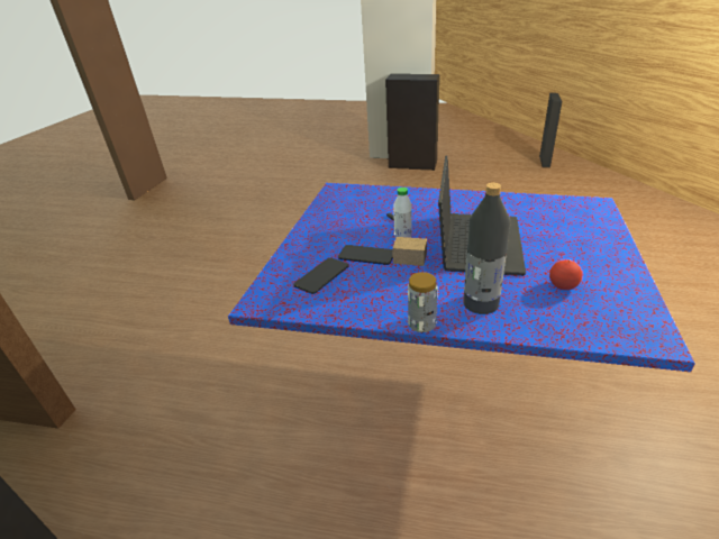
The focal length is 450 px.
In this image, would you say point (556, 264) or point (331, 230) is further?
point (331, 230)

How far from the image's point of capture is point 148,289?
2.508 metres

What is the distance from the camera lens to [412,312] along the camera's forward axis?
98.8cm

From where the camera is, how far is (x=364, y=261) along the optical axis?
1.266 m

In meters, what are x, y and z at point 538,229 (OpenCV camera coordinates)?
(0.558, -0.125, 1.357)

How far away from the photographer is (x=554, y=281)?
1.083 metres

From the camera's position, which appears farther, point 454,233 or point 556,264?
point 454,233

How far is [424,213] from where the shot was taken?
1.489m

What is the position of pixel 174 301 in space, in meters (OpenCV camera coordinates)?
(-0.933, 0.162, 2.400)

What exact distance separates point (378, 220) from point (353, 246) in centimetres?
18.4

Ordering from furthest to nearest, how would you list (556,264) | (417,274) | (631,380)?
(631,380)
(556,264)
(417,274)

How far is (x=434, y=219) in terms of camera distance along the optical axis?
1.453 meters

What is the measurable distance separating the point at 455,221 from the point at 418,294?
52.8 centimetres

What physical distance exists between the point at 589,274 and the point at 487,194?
450mm

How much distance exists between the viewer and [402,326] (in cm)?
103.9

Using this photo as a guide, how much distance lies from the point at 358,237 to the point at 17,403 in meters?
1.398

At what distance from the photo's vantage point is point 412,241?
4.084 ft

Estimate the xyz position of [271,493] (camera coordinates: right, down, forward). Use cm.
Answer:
(-28.1, 72.5, 149.6)

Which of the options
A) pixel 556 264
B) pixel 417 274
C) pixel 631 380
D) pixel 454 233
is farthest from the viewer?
pixel 631 380

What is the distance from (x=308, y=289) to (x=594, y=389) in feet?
4.153

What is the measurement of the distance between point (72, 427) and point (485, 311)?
64.14 inches

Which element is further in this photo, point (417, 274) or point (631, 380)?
point (631, 380)

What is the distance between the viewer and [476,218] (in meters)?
0.937
